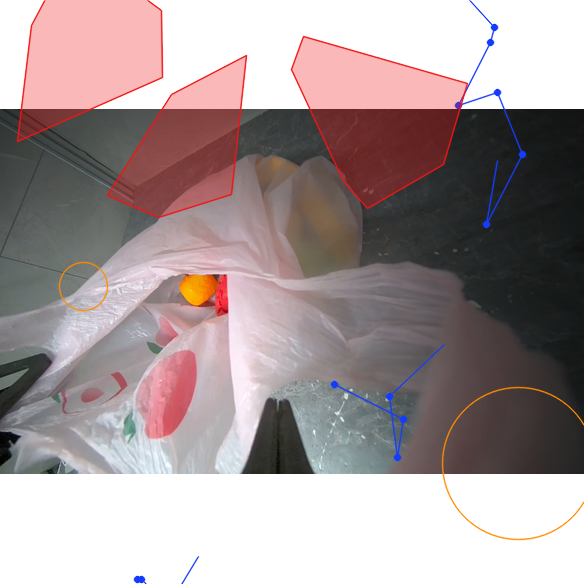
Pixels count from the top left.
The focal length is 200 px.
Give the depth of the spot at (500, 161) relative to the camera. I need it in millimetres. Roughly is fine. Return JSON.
{"estimate_mm": 184}
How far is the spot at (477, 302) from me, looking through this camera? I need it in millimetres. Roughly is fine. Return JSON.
{"estimate_mm": 169}
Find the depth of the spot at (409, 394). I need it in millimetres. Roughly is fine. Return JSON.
{"estimate_mm": 176}
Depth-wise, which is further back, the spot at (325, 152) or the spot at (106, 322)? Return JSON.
{"estimate": "spot at (325, 152)"}
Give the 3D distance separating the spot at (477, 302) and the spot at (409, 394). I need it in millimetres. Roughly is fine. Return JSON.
{"estimate_mm": 91}
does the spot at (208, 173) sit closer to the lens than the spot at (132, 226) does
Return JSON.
{"estimate": true}
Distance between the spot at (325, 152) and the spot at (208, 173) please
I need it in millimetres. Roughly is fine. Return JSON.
{"estimate_mm": 255}
